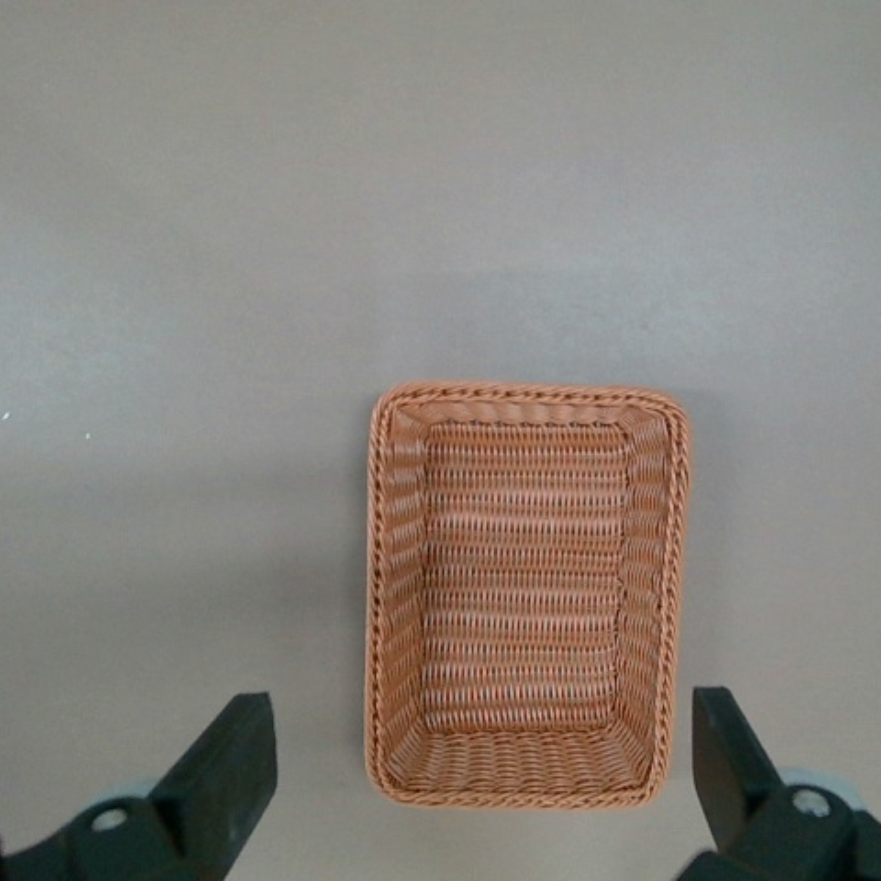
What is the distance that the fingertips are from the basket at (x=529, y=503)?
I estimate 17.2 inches.
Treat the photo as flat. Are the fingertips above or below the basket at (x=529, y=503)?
In the photo, the fingertips are below the basket at (x=529, y=503).
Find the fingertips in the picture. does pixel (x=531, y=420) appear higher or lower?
Pixel (x=531, y=420) is higher in the picture.
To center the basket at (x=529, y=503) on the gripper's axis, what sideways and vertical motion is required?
It's 0.5 inches right and 1.6 inches down in the gripper's frame.
